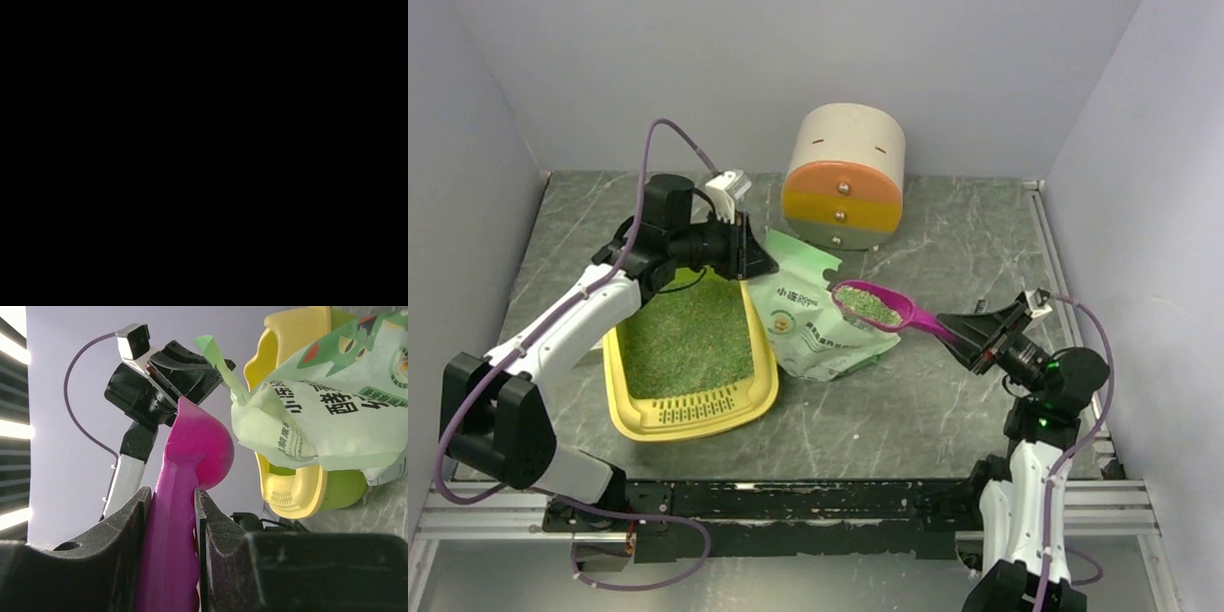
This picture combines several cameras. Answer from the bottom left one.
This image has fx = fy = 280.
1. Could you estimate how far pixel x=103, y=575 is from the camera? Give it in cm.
About 6.2 centimeters
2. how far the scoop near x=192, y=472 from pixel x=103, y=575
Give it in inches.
About 4.1 inches
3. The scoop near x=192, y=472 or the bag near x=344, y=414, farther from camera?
The bag
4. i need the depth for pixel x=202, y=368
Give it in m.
About 0.384 meters
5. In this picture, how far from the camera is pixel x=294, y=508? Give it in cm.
About 45.7 centimeters
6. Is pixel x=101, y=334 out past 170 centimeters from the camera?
No
